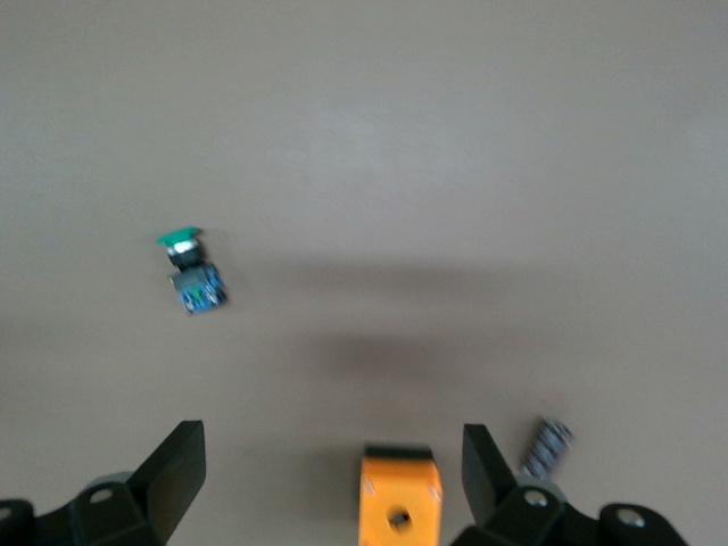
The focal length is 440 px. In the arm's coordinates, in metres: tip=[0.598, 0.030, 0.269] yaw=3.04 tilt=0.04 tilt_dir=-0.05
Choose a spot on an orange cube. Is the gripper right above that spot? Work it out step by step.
Orange cube: at (399, 495)
Where the gripper would land: (364, 301)
Gap right in the image ≈ 0.033 m
Gap up in the image ≈ -0.173 m
Image right, in the arm's axes = (cos(yaw), sin(yaw)) = (cos(3.04), sin(3.04)) = (-0.995, 0.101)
Image up, in the arm's axes = (-sin(yaw), cos(yaw)) = (-0.101, -0.995)
Move = gap right · image right + gap up · image up = 0.033 · (-0.995, 0.101) + (-0.173) · (-0.101, -0.995) = (-0.015, 0.175) m
Target = tip + move = (0.598, 0.030) + (-0.015, 0.175) = (0.583, 0.205) m
Distance to move = √((-0.015)² + 0.175²) = 0.176 m
Lined up (within 0.02 m)? 0.176 ≥ 0.02, so no
